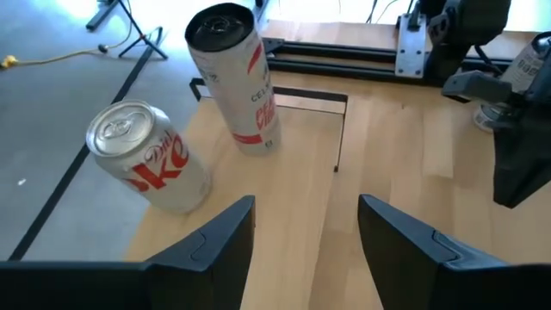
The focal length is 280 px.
- In terms of distance to the camera, which is greater: the surface at <5, 138> or the tall white-and-red can seen at <237, 77>? Reply in plain English.
- The surface at <5, 138> is further.
- Looking at this photo, would you say the Diet Coke can seen at <151, 155> is nearer to the camera than the surface at <112, 76>? (Y/N)
- Y
- Where along the depth axis is the surface at <284, 250>, counting from the camera? Reply in plain English.
- Its depth is about 0.27 m.
- Which lies at a shorter distance from the camera: the surface at <173, 71> or the surface at <276, 26>? Reply in plain English.
- Looks like the surface at <276, 26>.
- Work out how far the surface at <57, 71> is from the camera's viewpoint. Reply in plain English.
- 2.04 m, roughly.
